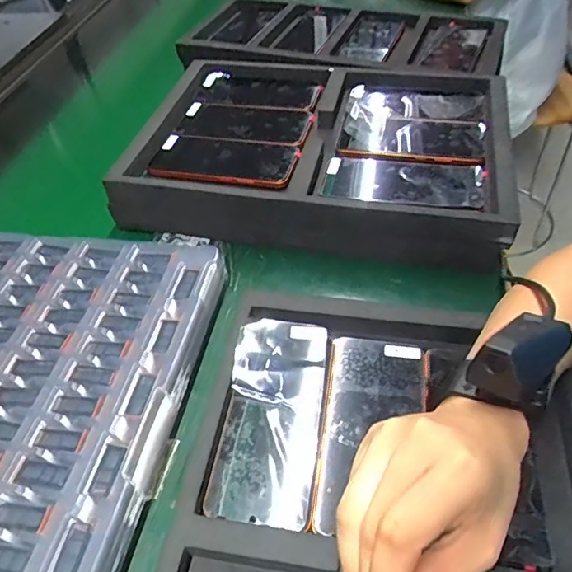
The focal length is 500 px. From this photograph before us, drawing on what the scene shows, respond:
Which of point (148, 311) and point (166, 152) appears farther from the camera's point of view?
point (166, 152)

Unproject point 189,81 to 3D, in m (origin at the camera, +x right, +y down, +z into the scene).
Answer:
(-0.134, -0.283, 0.693)

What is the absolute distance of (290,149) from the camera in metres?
0.598

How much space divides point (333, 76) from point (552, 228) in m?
1.147

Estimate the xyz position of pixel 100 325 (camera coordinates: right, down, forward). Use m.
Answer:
(-0.164, 0.035, 0.446)

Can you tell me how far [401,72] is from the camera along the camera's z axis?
0.692 metres

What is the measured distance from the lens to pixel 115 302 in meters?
0.466

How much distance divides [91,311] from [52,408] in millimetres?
100

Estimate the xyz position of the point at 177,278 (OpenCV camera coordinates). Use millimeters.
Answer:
(-104, -8, 483)

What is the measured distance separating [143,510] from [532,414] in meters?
0.271

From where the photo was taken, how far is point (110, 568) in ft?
1.073

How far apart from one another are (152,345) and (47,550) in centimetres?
16.4

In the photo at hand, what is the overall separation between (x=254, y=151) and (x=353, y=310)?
0.250 m

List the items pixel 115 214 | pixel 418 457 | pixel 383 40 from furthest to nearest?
1. pixel 383 40
2. pixel 115 214
3. pixel 418 457

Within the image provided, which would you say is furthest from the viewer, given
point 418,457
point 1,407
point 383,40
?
point 383,40

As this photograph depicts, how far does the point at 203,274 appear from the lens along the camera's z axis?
1.562ft

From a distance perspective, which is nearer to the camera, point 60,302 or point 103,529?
point 103,529

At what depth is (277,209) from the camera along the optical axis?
0.522 metres

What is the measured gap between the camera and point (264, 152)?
1.969ft

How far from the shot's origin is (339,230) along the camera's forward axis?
52.3 centimetres

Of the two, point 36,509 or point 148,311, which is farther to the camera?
point 148,311

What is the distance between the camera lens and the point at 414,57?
29.16 inches

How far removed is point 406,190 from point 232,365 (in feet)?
0.877
